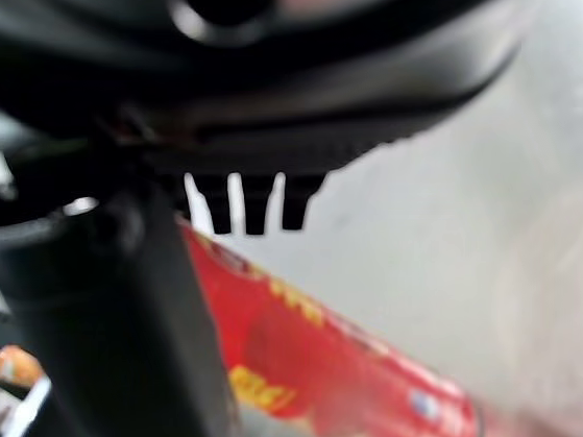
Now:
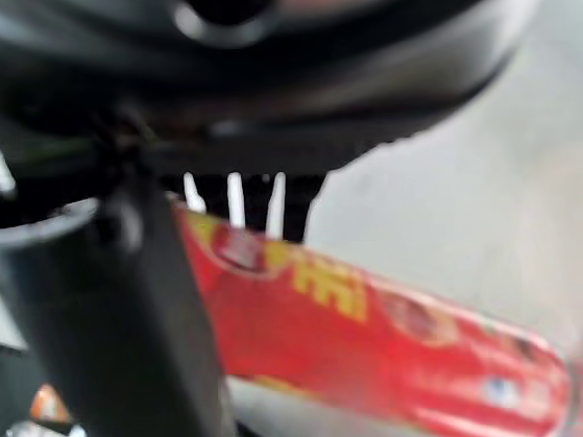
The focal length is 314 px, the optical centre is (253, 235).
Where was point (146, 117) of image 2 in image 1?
on the gripper
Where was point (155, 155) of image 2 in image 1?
on the gripper
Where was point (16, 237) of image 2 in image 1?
on the gripper
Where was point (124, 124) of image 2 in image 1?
on the gripper
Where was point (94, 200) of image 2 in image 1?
on the gripper
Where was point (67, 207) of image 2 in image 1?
on the gripper
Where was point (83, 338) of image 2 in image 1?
on the gripper
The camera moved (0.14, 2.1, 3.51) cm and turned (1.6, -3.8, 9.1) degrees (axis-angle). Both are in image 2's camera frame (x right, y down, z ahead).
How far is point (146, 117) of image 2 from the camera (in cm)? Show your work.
In image 1: it moves with the camera, so can't triangulate
Depth by eye: about 5.3 cm
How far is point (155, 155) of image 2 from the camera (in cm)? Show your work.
In image 1: it moves with the camera, so can't triangulate
Depth by eye: about 6.2 cm
